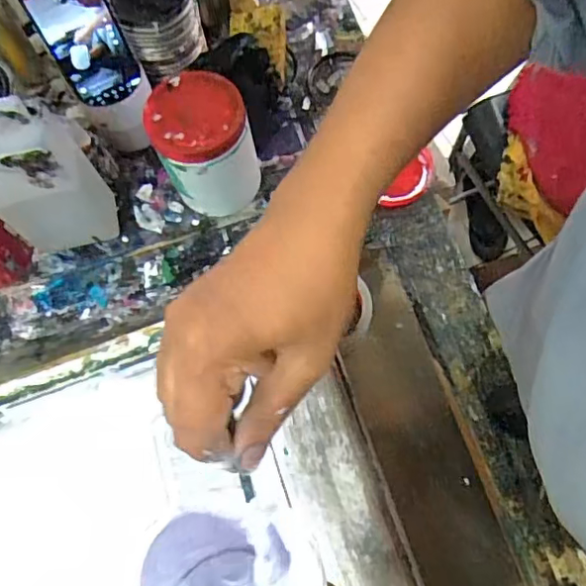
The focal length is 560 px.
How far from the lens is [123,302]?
677 mm

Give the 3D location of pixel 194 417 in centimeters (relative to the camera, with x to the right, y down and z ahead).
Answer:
(-4.2, 5.4, 24.9)

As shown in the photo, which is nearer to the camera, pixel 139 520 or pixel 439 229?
pixel 139 520

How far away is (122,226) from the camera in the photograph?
0.688 meters

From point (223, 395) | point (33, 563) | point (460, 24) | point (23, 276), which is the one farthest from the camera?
point (23, 276)

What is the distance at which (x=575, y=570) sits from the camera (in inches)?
21.89

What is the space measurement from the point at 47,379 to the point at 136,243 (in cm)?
18.8

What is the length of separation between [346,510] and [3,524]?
35.9cm

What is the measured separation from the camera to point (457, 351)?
634 mm

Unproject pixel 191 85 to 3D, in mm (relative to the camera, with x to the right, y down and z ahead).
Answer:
(-104, -212, 573)

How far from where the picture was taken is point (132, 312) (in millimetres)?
672

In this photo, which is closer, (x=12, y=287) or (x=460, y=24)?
(x=460, y=24)

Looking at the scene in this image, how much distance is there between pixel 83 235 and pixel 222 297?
0.463 metres

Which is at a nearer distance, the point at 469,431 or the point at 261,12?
the point at 469,431

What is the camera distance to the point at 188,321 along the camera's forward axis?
0.249 meters

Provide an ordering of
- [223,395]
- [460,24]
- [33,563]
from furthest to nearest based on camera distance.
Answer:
[33,563], [460,24], [223,395]

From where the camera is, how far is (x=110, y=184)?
0.690 metres

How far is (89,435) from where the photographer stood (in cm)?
60.8

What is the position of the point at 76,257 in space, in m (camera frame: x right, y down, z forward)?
(-0.258, -0.042, 0.684)

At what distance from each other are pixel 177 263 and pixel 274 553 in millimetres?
427

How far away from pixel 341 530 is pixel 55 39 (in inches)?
22.10

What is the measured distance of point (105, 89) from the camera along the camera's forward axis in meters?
0.653

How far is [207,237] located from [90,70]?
226 mm
